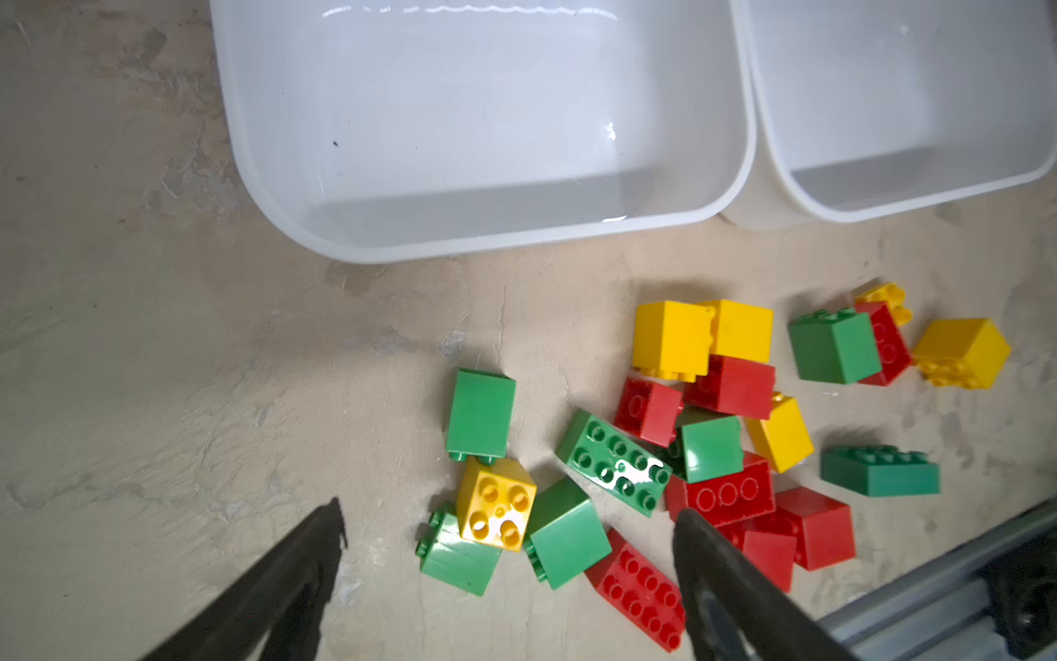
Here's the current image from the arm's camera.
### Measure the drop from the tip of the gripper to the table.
I'd estimate 5.1 inches.

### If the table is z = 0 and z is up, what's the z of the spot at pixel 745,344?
It's 1.2 inches up.

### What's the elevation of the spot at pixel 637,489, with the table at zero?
It's 0.7 inches up.

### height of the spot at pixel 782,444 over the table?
It's 0.6 inches up.

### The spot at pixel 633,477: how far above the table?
It's 0.7 inches up.

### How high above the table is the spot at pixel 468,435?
It's 1.2 inches up.

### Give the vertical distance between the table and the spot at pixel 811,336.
It's 0.7 inches up.

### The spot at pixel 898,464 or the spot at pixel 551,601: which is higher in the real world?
The spot at pixel 898,464 is higher.

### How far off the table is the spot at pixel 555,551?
It's 1.2 inches up.

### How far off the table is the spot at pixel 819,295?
Its height is 0.0 inches.

